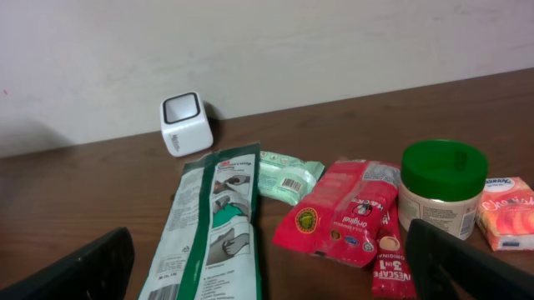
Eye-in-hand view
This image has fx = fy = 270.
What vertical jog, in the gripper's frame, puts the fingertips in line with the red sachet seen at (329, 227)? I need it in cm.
It's 11.2 cm down in the gripper's frame.
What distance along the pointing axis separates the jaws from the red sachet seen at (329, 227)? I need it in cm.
Around 14.1 cm forward.
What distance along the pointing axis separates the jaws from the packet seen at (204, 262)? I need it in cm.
Around 13.4 cm forward.
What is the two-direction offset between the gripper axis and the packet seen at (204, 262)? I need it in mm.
Move the gripper 63 mm to the left and 152 mm down.
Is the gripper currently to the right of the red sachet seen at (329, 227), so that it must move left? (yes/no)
No.
